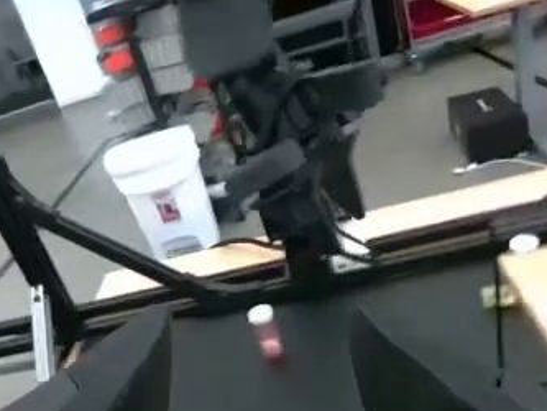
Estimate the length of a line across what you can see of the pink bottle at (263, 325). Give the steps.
Actual size ~ 6.5 cm
Edges: (258, 305), (272, 359)
Size in pixels = sqrt((272 - 258)**2 + (359 - 305)**2) = 56 px
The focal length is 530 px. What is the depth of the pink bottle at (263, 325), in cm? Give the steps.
Distance from the camera = focal length * actual size / size in pixels = 530 * 6.5 / 56 = 61.5 cm
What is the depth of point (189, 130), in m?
2.53
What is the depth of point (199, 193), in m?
2.59
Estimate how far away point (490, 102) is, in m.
2.74
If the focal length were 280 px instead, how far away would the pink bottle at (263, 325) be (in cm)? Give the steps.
Distance from the camera = focal length * actual size / size in pixels = 280 * 6.5 / 56 = 32.5 cm
